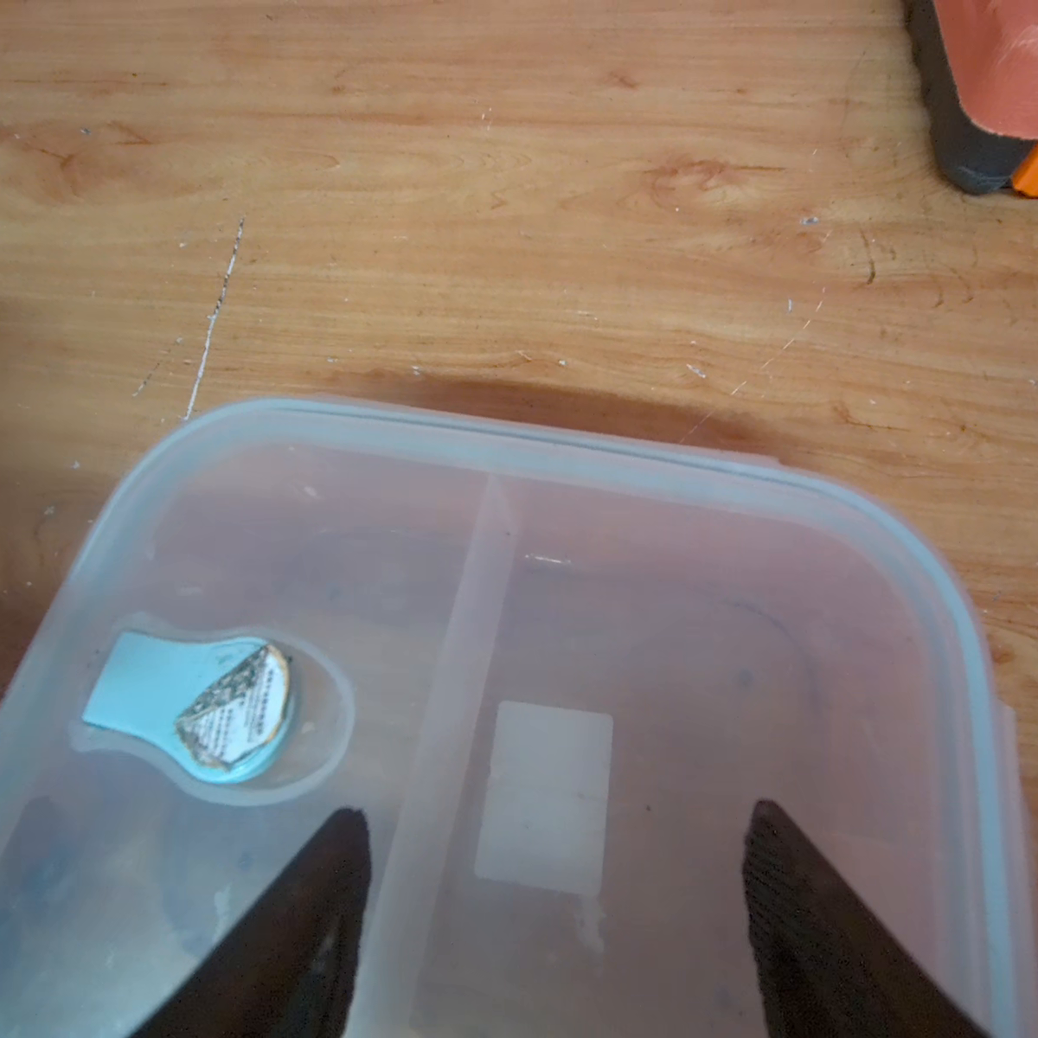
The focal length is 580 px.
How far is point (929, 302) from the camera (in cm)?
22.3
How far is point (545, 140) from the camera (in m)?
0.277
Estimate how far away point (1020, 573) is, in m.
0.182
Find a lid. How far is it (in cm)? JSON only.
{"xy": [526, 639], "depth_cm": 18.7}
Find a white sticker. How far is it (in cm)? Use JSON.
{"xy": [549, 759], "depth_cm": 17.3}
